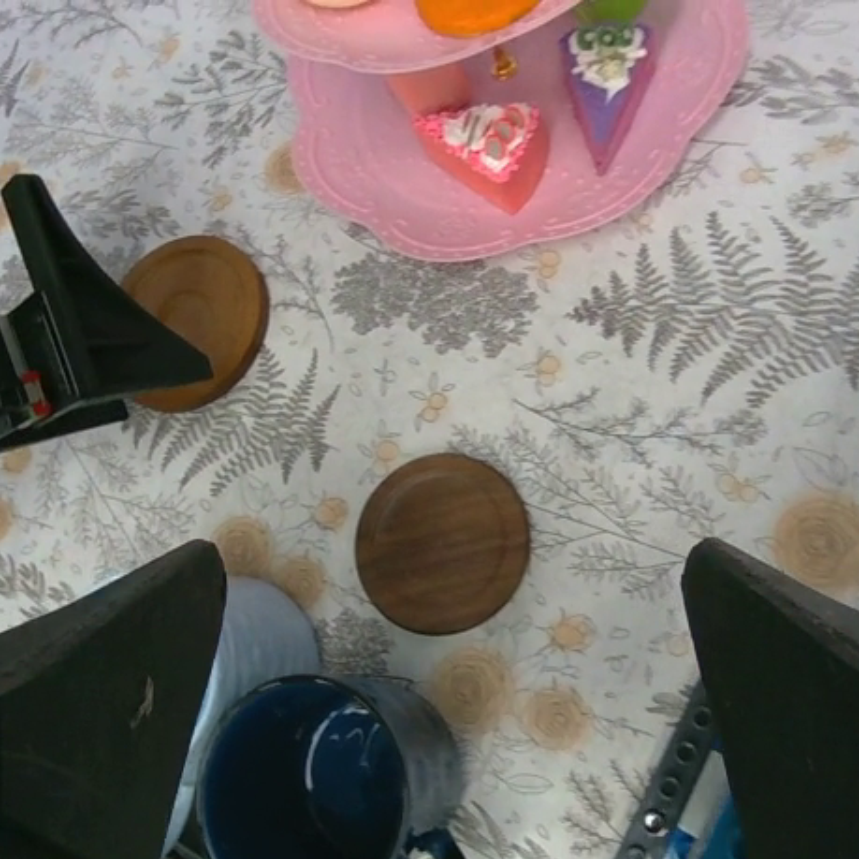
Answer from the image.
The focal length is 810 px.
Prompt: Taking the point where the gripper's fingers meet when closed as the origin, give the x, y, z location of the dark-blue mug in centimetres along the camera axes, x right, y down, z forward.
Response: (-5.8, 13.9, 22.8)

